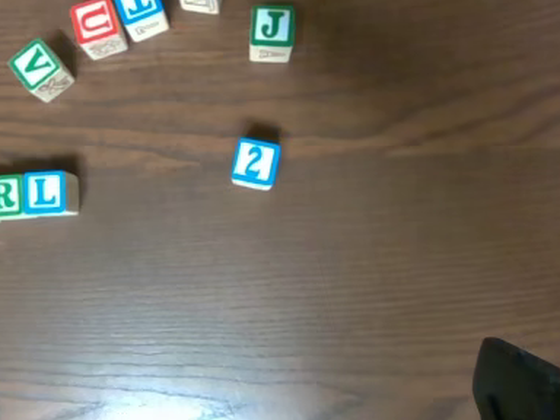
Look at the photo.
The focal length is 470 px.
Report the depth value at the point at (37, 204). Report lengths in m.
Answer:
Roughly 0.317 m
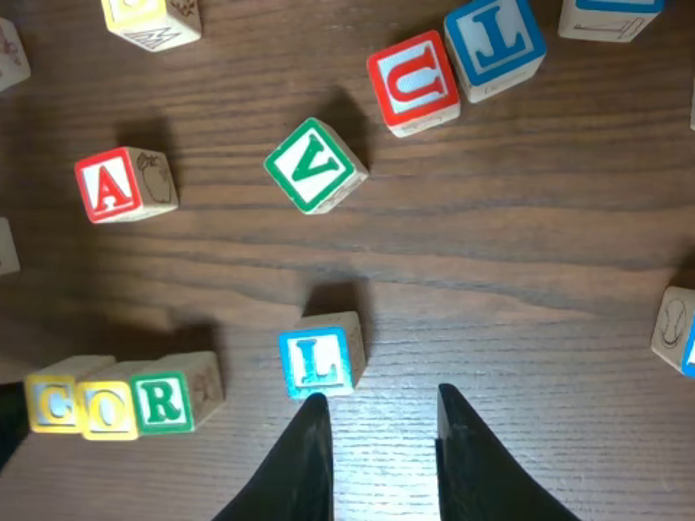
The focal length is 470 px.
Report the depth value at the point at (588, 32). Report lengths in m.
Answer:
Roughly 0.183 m
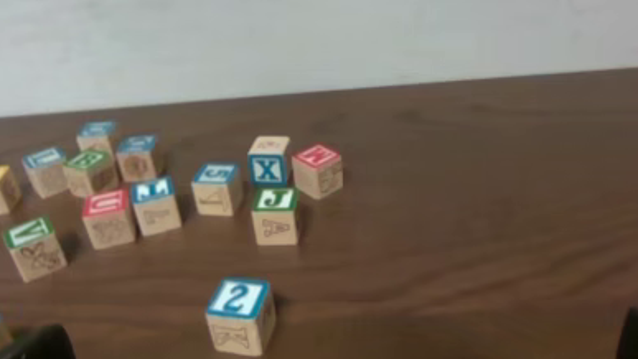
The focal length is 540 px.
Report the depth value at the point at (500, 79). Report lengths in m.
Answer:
Roughly 0.610 m
